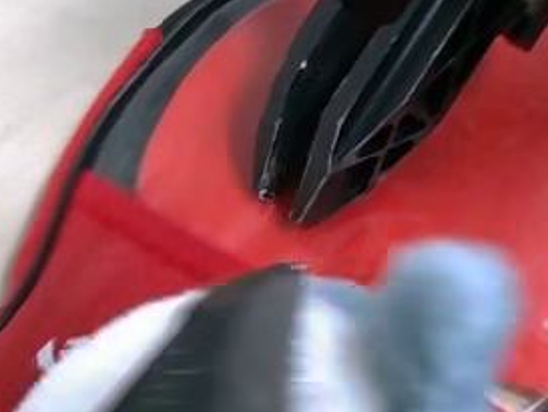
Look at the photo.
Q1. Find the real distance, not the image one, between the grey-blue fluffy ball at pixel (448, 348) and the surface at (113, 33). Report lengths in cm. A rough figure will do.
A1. 17 cm

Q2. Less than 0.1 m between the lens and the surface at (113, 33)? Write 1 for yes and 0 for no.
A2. 0

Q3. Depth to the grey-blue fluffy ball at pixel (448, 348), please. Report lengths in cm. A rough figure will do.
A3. 11 cm

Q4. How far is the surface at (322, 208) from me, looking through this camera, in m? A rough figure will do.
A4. 0.20 m

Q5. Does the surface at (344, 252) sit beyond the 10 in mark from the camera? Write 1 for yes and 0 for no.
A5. 0

